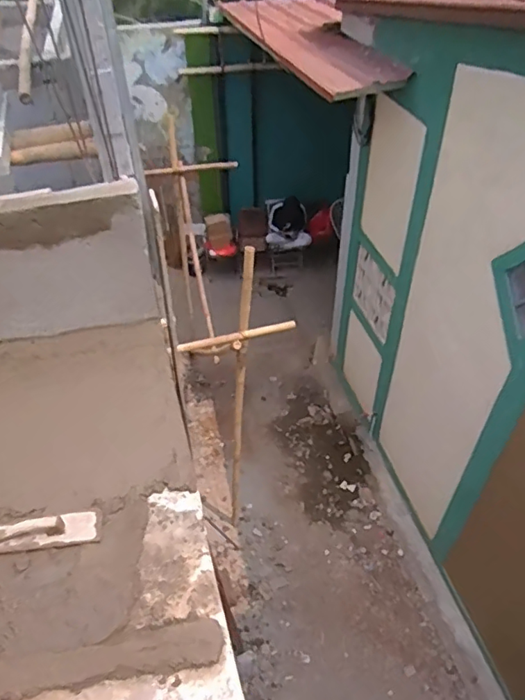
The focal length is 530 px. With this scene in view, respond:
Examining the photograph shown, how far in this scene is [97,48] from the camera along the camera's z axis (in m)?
1.904

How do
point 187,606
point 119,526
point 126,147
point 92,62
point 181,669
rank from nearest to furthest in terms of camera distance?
1. point 181,669
2. point 187,606
3. point 119,526
4. point 92,62
5. point 126,147

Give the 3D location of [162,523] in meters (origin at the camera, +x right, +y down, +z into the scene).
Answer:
(-0.322, 0.557, 1.614)

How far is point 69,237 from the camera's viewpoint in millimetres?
2046

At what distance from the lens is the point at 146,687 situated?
1.241 meters

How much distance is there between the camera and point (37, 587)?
1.425 meters

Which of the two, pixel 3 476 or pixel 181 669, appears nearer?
pixel 181 669

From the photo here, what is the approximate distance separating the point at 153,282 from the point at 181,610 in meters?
1.332

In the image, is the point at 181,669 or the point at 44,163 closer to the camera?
the point at 181,669

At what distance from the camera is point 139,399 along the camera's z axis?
2.014 metres

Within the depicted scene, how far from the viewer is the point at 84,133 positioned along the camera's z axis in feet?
7.504

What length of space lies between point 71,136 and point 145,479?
4.823 ft

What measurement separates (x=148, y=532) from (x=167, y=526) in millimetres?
62

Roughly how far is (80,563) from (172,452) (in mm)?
475

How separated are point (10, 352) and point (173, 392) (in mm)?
759

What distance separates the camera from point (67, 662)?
127.0 centimetres

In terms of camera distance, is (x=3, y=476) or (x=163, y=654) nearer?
(x=163, y=654)

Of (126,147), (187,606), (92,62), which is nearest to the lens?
(187,606)

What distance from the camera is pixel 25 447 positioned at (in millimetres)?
1956

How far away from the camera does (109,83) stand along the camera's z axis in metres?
1.978

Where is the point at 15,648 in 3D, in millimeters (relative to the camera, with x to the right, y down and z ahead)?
(-666, 801, 1298)

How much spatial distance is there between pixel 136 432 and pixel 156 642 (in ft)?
2.563

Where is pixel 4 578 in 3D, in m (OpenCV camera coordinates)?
(-0.750, 0.663, 1.424)
